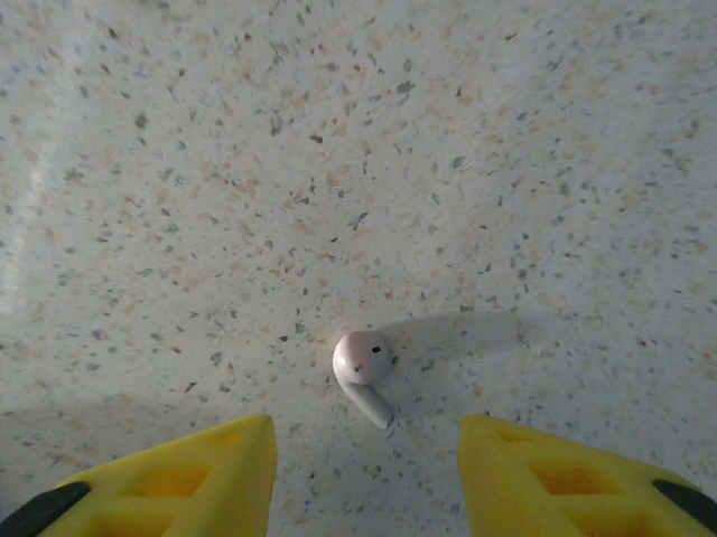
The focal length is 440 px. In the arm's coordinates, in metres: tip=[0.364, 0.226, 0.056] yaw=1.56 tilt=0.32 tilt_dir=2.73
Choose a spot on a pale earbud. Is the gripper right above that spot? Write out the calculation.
Pale earbud: pixel (361, 360)
Spot straight below the gripper: (349, 368)
Gap right in the image ≈ 0.004 m
Gap up in the image ≈ 0.002 m
Image right, in the arm's axes = (cos(yaw), sin(yaw)) = (cos(1.56), sin(1.56)) = (0.011, 1.000)
Image up, in the arm's axes = (-sin(yaw), cos(yaw)) = (-1.000, 0.011)
Move = gap right × image right + gap up × image up = 0.004 × (0.011, 1.000) + 0.002 × (-1.000, 0.011) = (-0.002, 0.004) m
Target = tip + move = (0.364, 0.226) + (-0.002, 0.004) = (0.362, 0.230) m
Length of the move = √((-0.002)² + 0.004²) = 0.004 m
Lined up (within 0.02 m)? 0.004 < 0.02, so yes
